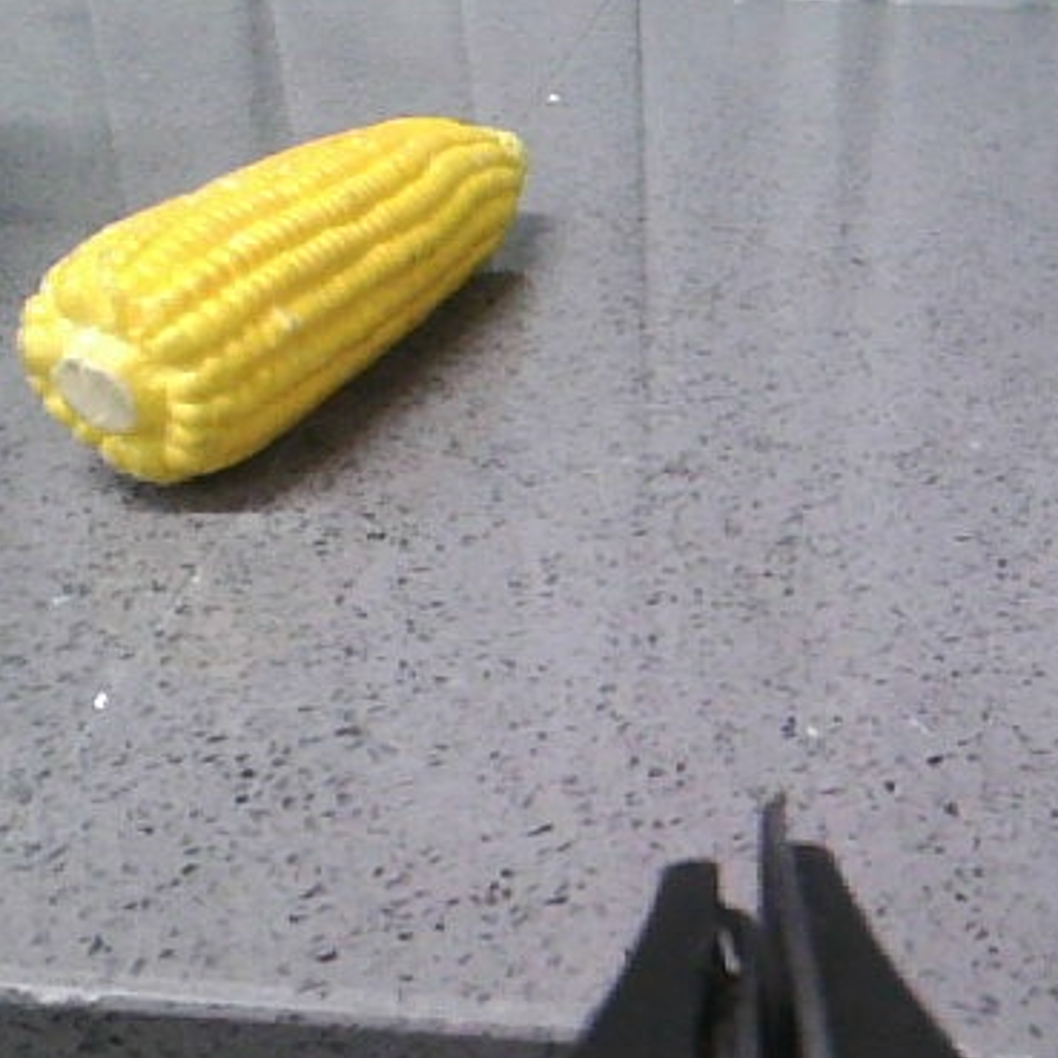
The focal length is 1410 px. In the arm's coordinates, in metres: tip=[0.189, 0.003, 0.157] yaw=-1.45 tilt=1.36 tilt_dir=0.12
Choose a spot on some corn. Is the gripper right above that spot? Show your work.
Corn: pixel (207, 316)
Going straight down, the gripper lands: below the image
Gap right in the image: about -0.100 m
Gap up in the image: about 0.169 m
Image right, in the arm's axes = (cos(yaw), sin(yaw)) = (cos(-1.45), sin(-1.45)) = (0.121, -0.993)
Image up, in the arm's axes = (-sin(yaw), cos(yaw)) = (0.993, 0.121)
Move = gap right * image right + gap up * image up = -0.100 * (0.121, -0.993) + 0.169 * (0.993, 0.121) = (0.156, 0.120) m
Goal = tip + move = (0.189, 0.003) + (0.156, 0.120) = (0.345, 0.123) m
Length of the move = sqrt(0.156^2 + 0.120^2) = 0.197 m
Lined up (within 0.02 m)? 0.197 >= 0.02, so no
